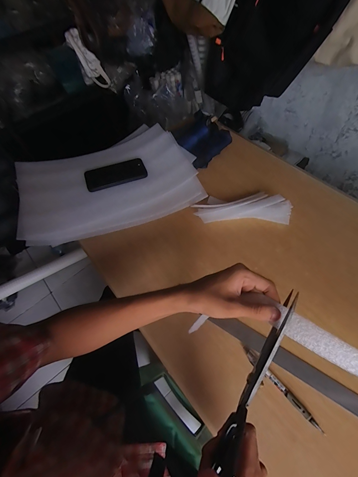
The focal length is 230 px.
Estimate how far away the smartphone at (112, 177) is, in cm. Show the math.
Opposite edges: (85, 183), (145, 167)
True size across the line of sight ≈ 16.1 cm
Size in pixels = sqrt((145 - 85)^2 + (183 - 167)^2) = 62 px
Distance = focal length * true size / size in pixels = 230 * 16.1 / 62 = 59.7 cm
